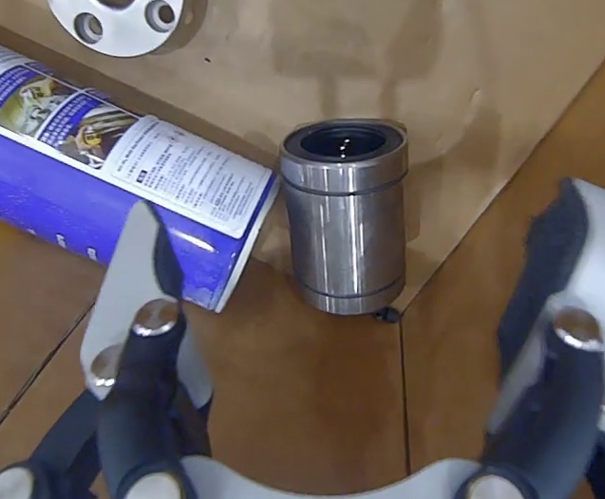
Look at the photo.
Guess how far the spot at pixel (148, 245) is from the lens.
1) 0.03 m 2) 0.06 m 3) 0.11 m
3)
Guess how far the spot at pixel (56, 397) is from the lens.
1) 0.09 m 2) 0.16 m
2)
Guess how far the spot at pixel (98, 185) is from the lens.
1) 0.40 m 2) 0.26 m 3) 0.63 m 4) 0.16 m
4)
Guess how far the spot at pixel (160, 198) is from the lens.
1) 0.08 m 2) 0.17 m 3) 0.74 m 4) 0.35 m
2)
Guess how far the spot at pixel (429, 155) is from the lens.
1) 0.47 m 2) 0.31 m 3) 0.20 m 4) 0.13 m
3)
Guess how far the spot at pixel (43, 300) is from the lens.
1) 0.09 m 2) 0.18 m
2)
